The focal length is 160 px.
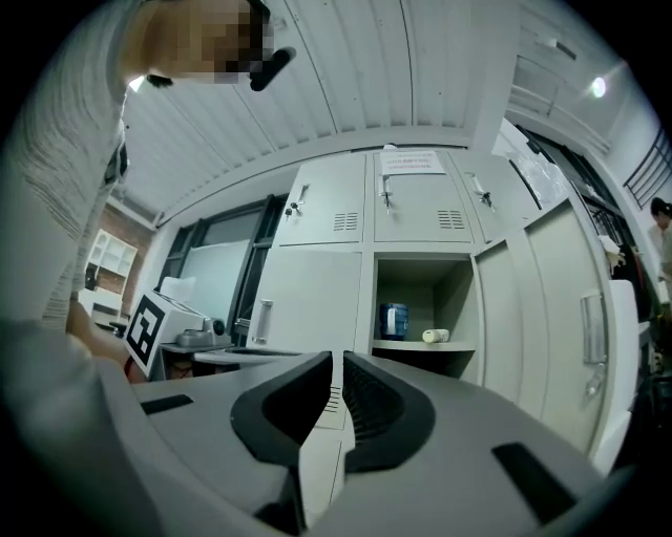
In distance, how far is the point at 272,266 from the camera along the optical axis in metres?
0.405

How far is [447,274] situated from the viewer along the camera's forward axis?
0.514 metres

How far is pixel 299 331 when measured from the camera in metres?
0.340

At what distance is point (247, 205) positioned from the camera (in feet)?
6.452

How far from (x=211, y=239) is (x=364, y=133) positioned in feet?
8.217

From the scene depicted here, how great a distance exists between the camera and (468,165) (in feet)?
1.317

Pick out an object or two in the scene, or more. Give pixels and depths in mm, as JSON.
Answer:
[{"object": "mug", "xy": [393, 320], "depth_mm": 372}]

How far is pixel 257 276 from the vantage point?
145.9 cm

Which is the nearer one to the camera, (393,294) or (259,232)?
(393,294)

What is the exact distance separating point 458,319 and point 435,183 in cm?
43.0

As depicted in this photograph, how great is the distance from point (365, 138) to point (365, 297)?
1.551 m

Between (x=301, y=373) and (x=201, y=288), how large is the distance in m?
2.364

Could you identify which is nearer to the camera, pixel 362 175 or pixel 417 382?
pixel 417 382

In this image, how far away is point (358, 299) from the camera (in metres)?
0.353

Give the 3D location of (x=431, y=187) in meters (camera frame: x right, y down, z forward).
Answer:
(0.289, -0.260, 0.412)

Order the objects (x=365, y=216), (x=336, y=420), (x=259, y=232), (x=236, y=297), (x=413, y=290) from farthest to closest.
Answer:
(x=259, y=232) > (x=236, y=297) > (x=413, y=290) > (x=365, y=216) > (x=336, y=420)

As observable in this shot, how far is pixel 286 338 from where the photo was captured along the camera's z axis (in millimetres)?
337

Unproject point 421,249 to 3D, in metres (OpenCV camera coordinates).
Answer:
(0.205, -0.055, 0.355)
